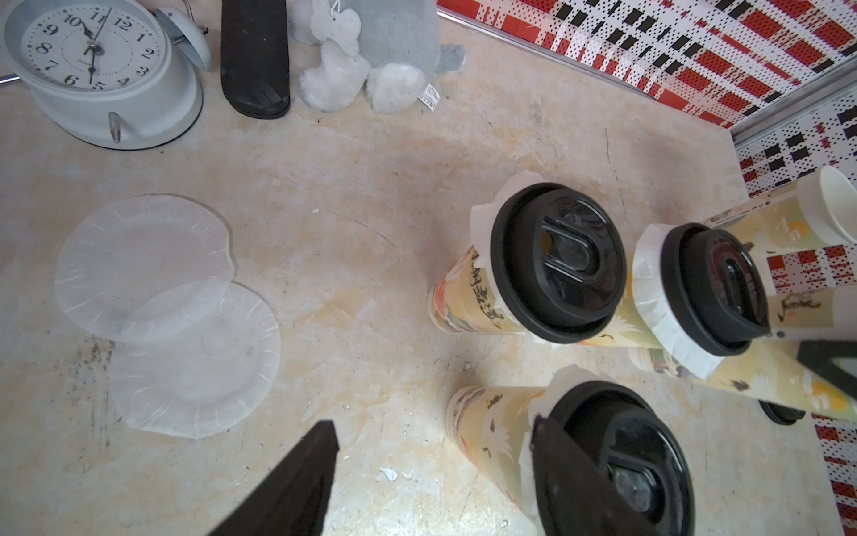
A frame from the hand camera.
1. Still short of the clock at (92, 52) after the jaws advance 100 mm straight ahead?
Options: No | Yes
Yes
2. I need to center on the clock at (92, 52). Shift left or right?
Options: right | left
left
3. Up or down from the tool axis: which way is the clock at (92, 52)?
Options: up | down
up
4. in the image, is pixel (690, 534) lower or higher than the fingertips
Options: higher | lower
lower
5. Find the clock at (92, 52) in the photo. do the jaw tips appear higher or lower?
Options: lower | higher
lower
